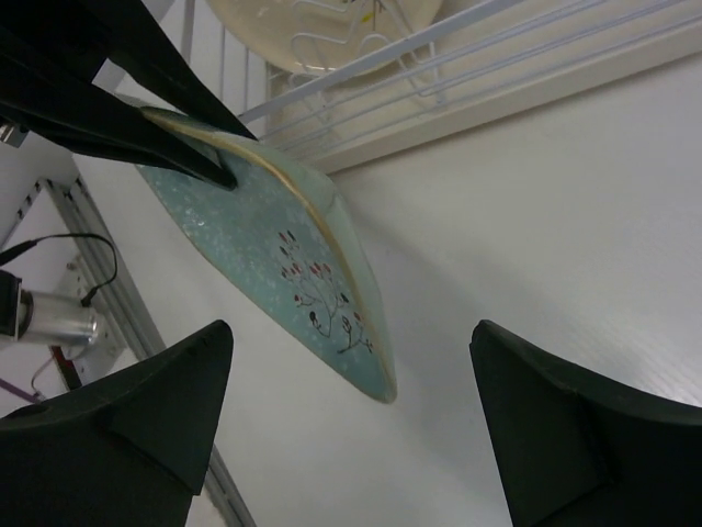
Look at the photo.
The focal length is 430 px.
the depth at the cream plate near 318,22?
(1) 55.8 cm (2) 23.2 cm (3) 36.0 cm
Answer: (3)
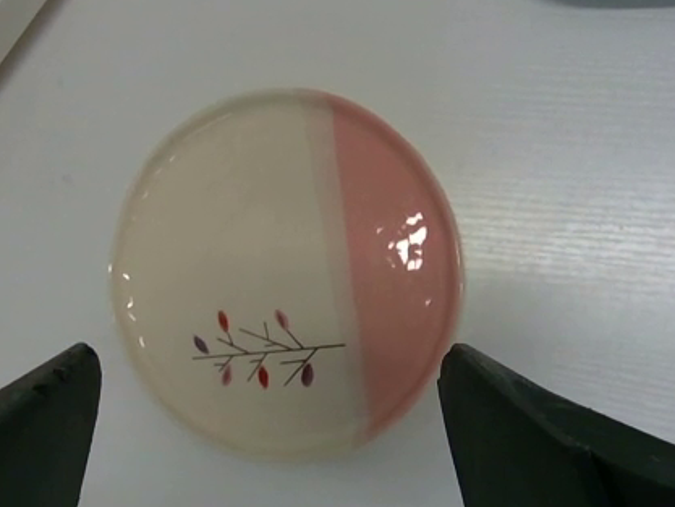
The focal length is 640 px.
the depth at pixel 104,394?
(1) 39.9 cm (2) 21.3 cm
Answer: (1)
